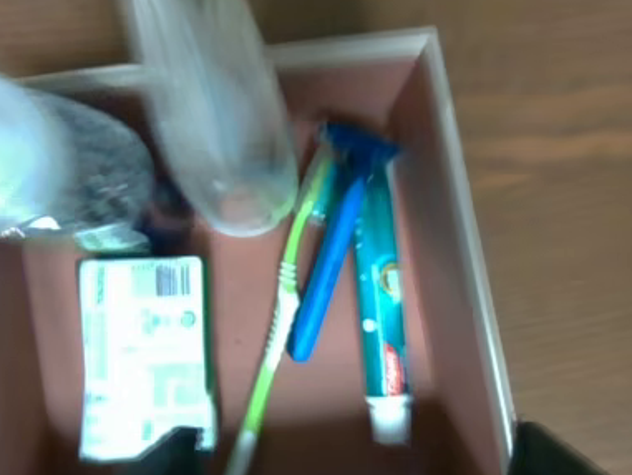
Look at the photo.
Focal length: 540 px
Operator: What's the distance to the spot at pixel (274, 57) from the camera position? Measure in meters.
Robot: 0.199 meters
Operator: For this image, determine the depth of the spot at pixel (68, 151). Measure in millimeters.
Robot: 160 millimeters
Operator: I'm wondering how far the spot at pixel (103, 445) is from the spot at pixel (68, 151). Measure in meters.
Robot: 0.135 meters
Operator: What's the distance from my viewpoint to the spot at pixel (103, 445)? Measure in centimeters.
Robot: 23.1 centimeters
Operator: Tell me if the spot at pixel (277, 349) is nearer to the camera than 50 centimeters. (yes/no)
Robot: yes
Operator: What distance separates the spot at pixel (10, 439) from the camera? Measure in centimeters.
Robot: 22.0 centimeters
